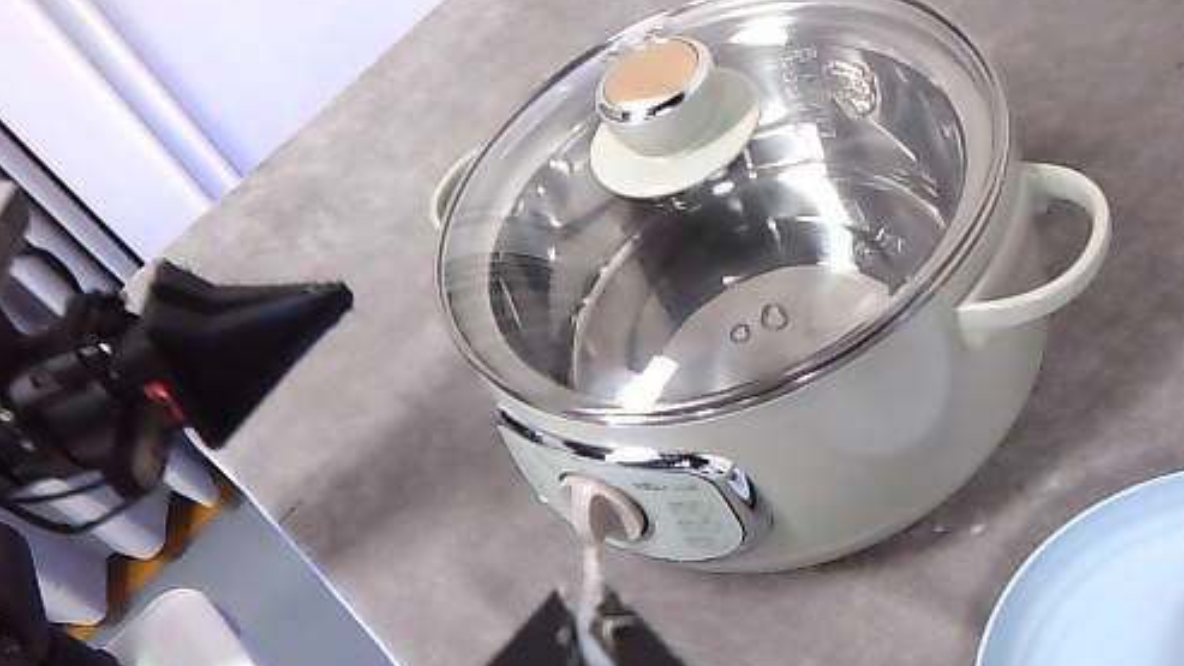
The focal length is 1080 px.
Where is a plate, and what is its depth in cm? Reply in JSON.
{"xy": [1096, 650], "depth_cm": 40.5}
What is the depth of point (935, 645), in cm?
43.6
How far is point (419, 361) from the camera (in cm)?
65.9
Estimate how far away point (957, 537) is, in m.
0.460
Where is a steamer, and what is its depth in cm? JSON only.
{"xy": [856, 397], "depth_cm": 37.9}
